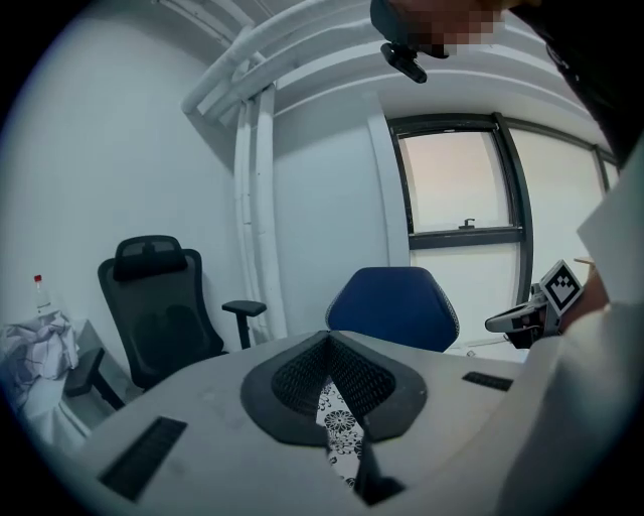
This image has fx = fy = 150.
Along the viewing direction, how far away is point 195,346? Tell me briefly.

The distance from the camera to point 195,346 is 502 mm.

Give the depth of the blue chair relative to the camera. Tell me briefly.

The blue chair has a depth from the camera of 467 mm.

